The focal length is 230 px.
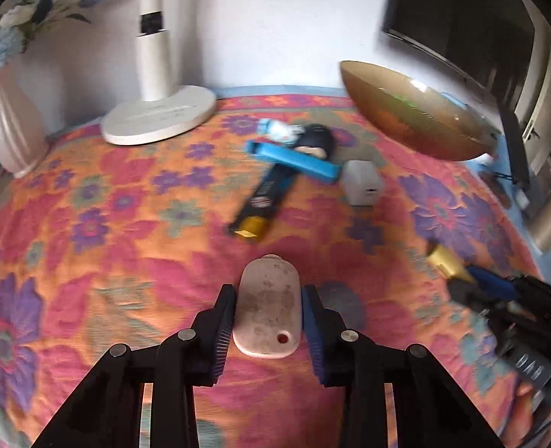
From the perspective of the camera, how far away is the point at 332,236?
0.159 meters

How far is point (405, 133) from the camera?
0.229m

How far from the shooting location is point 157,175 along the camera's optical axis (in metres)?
0.180

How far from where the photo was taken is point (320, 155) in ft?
0.604

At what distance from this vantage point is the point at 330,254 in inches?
5.87

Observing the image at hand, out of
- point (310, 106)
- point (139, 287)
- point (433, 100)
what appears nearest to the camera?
point (139, 287)

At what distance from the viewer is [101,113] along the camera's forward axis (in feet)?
0.952

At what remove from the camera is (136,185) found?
17.0 centimetres

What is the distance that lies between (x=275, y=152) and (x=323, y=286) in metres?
0.111

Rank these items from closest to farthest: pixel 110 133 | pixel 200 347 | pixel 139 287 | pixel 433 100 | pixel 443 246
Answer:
pixel 200 347 → pixel 139 287 → pixel 443 246 → pixel 110 133 → pixel 433 100

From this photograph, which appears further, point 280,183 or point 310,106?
point 310,106

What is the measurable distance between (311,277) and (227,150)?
0.468 ft

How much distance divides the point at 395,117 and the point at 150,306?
0.283 meters

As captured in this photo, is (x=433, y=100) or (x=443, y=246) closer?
(x=443, y=246)

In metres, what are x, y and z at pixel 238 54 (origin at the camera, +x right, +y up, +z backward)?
(-0.060, 0.290, -0.318)

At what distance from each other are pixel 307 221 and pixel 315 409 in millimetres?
121

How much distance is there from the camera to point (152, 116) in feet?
0.738

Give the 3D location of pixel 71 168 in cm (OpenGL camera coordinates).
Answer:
(-22.2, 6.4, -17.7)

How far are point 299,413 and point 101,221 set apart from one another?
0.183 metres

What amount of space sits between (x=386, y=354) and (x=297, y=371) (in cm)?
5.2

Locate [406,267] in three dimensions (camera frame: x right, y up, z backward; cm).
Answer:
(9.5, -3.1, -14.8)

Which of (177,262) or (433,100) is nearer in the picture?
(177,262)

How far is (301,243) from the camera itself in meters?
0.152
